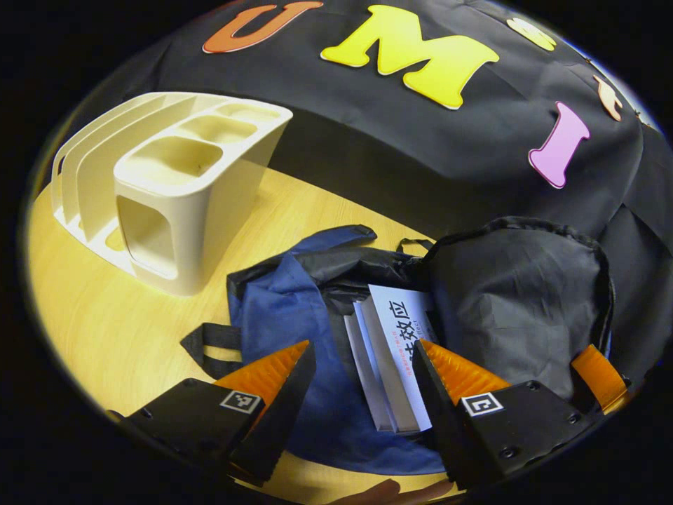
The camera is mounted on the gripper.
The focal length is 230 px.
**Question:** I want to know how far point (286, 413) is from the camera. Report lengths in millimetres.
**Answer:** 77 mm

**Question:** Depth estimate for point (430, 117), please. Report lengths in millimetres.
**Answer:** 367 mm

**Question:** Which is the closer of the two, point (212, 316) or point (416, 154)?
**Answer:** point (212, 316)

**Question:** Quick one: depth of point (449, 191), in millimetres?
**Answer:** 457 mm

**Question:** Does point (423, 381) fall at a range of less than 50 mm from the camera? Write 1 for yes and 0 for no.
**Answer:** 0

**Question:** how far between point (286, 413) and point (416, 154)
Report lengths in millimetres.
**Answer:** 516 mm

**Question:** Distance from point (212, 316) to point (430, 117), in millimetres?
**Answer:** 550 mm

